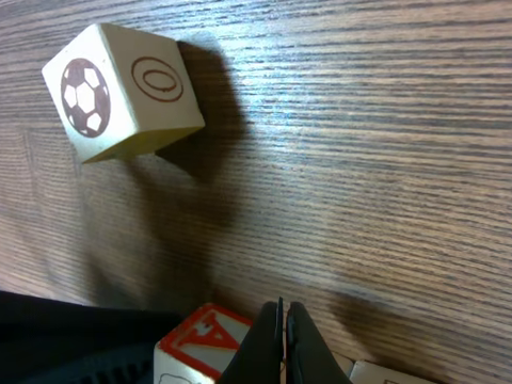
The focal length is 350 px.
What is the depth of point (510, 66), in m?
0.078
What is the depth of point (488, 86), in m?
0.080
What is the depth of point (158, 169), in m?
0.132
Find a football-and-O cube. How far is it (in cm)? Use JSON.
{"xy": [123, 91], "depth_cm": 9.1}
